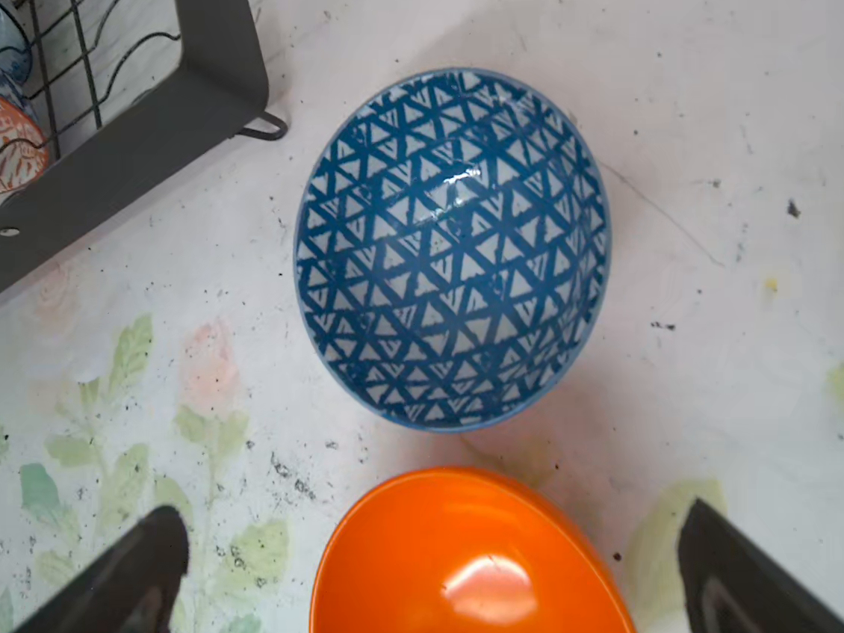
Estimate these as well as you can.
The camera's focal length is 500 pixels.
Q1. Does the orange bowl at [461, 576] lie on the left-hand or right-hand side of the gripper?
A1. From what I can see, right.

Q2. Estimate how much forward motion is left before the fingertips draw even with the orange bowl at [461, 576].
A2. Approximately 0.061 metres.

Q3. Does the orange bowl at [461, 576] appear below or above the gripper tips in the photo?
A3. The orange bowl at [461, 576] appears below the gripper tips in the photo.

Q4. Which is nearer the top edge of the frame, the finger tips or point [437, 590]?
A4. The finger tips are closer to the top edge than point [437, 590].

